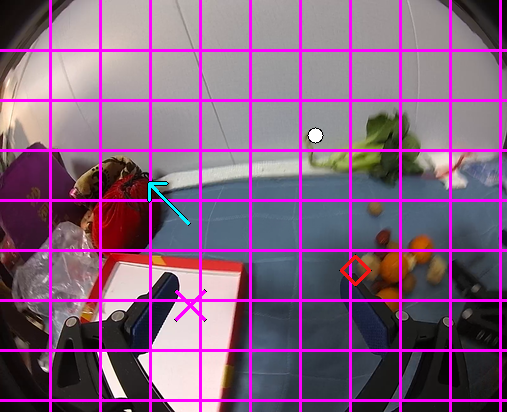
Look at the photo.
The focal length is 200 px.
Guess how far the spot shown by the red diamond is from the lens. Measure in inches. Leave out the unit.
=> 8.4
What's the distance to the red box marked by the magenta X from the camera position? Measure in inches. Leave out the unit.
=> 8.8
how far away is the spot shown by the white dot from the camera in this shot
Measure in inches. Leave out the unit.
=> 13.2
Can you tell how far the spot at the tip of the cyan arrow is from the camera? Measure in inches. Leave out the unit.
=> 13.3
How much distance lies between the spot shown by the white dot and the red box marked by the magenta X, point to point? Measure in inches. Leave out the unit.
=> 13.8
